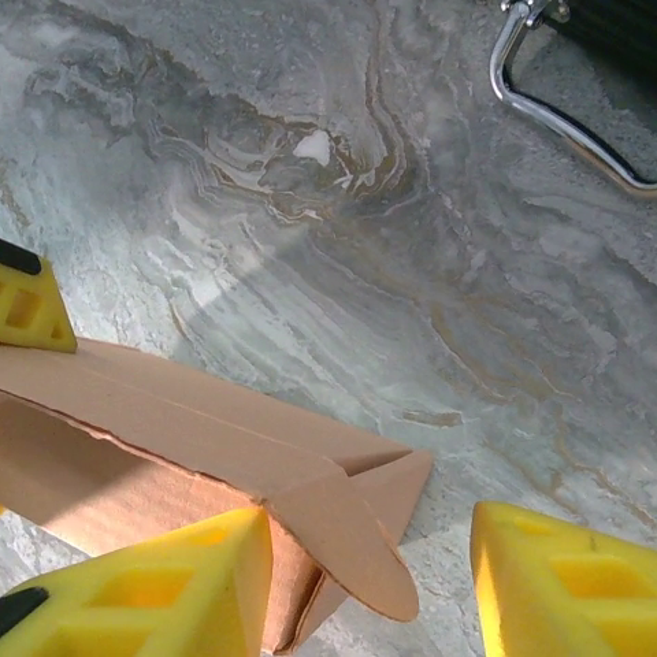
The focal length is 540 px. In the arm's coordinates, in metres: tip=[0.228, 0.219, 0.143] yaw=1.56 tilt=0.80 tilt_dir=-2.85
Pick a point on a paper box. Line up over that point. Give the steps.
Paper box: pixel (37, 427)
Spot straight below the gripper: (465, 513)
Offset right in the picture ~ -0.098 m
Offset up in the picture ~ 0.025 m
Picture right, in the arm's axes = (cos(yaw), sin(yaw)) = (cos(1.56), sin(1.56)) = (0.011, 1.000)
Picture up, in the arm's axes = (-sin(yaw), cos(yaw)) = (-1.000, 0.011)
Move = offset right * picture right + offset up * picture up = -0.098 * (0.011, 1.000) + 0.025 * (-1.000, 0.011) = (-0.026, -0.098) m
Target = tip + move = (0.228, 0.219) + (-0.026, -0.098) = (0.202, 0.121) m
Length of the move = sqrt((-0.026)**2 + (-0.098)**2) = 0.101 m
Already lined up (within 0.02 m)? 0.101 >= 0.02, so no
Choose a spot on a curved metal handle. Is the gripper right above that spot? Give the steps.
Curved metal handle: pixel (624, 174)
Spot straight below the gripper: (465, 513)
Offset right in the picture ~ 0.076 m
Offset up in the picture ~ 0.128 m
Picture right, in the arm's axes = (cos(yaw), sin(yaw)) = (cos(1.56), sin(1.56)) = (0.011, 1.000)
Picture up, in the arm's axes = (-sin(yaw), cos(yaw)) = (-1.000, 0.011)
Move = offset right * picture right + offset up * picture up = 0.076 * (0.011, 1.000) + 0.128 * (-1.000, 0.011) = (-0.127, 0.077) m
Target = tip + move = (0.228, 0.219) + (-0.127, 0.077) = (0.101, 0.296) m
Length of the move = sqrt((-0.127)**2 + 0.077**2) = 0.149 m
Lined up (within 0.02 m)? 0.149 >= 0.02, so no
